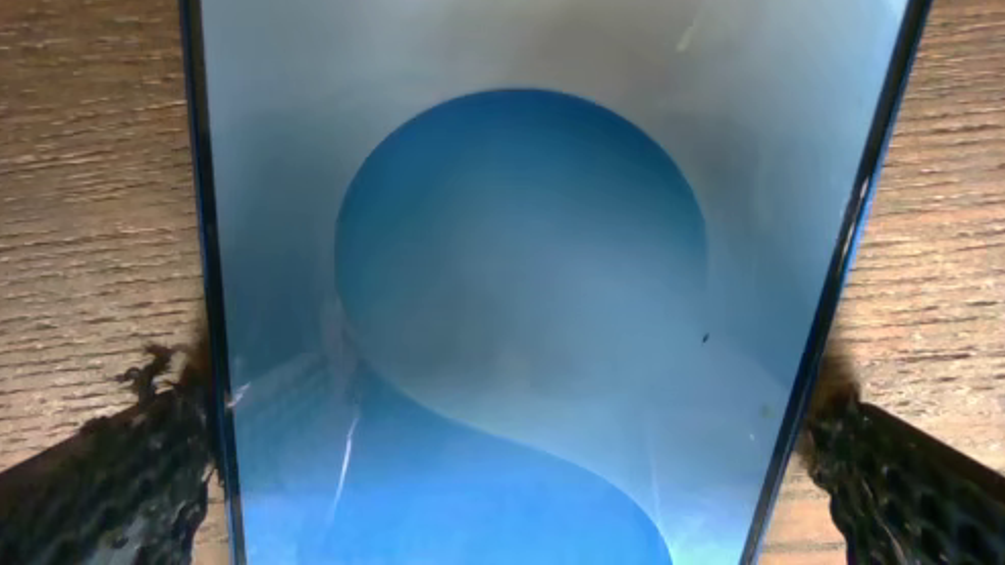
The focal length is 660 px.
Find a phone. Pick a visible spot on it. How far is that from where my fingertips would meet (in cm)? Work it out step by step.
Where the fingertips would meet: at (524, 433), depth ≈ 9.5 cm
Phone: at (551, 37), depth ≈ 7.0 cm
Forward = object depth − fingertip depth = 7.0 − 9.5 = -2.5 cm
Right of the fingertips ≈ 0.3 cm
Down from the fingertips ≈ -5.1 cm
Straight-line distance = √(forward² + right² + down²) = √((-2.5)² + 0.3² + (-5.1)²) = 5.7 cm
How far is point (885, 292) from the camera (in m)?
0.09
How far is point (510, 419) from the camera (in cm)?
8.7
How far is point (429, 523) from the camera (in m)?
0.09
